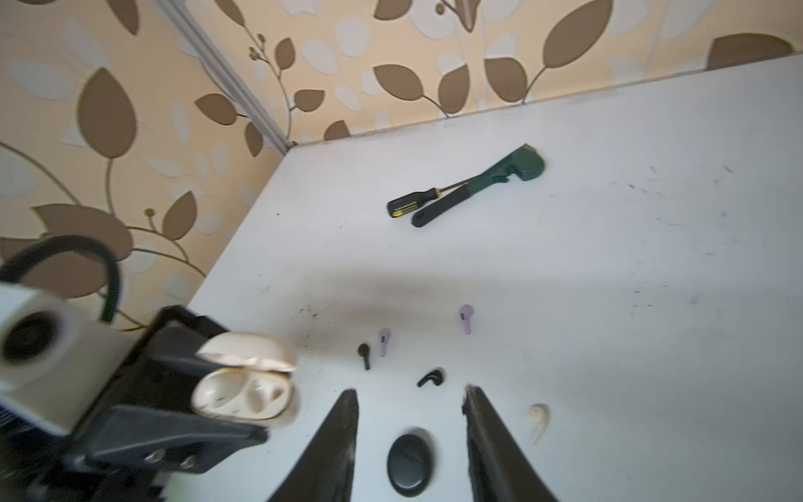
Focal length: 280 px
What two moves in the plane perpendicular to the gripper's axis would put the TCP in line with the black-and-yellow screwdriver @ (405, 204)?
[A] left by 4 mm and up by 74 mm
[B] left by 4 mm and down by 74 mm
[B] left by 4 mm and down by 74 mm
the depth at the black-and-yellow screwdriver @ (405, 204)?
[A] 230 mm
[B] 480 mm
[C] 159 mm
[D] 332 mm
[B] 480 mm
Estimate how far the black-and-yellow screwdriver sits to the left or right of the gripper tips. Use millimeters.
Left by 4 mm
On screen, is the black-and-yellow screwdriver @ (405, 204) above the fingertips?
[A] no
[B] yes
[B] yes
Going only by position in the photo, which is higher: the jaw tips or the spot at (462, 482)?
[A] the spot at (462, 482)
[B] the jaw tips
[B] the jaw tips
